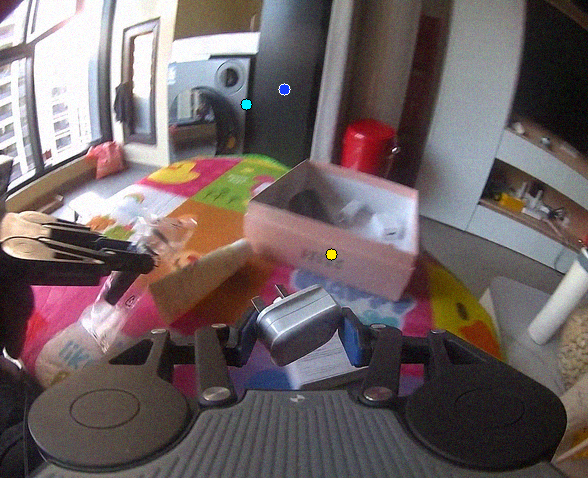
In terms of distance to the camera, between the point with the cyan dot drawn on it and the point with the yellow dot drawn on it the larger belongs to the point with the cyan dot drawn on it.
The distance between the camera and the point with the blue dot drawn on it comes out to 1.160 meters.
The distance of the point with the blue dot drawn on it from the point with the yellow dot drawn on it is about 1.160 meters.
